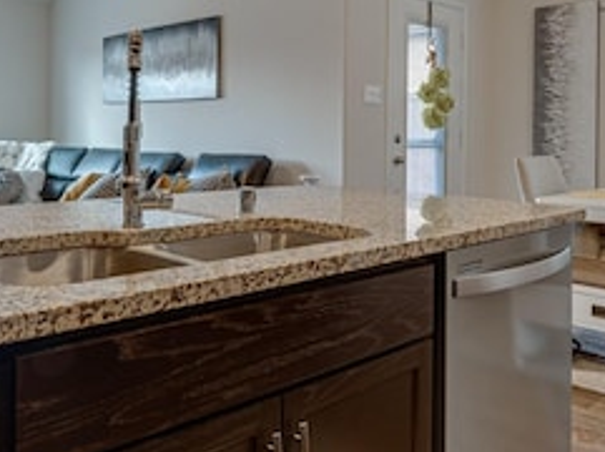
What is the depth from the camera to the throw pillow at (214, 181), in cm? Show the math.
Edge pixels: (183, 180), (238, 178)
True size across the view ≈ 36.7 cm
Size in the image = √((238 − 183)² + (180 − 178)²) = 55 px
Focal length ≈ 650 px
Depth = focal length × true size ÷ size in the image = 650 × 36.7 ÷ 55 = 433.7 cm
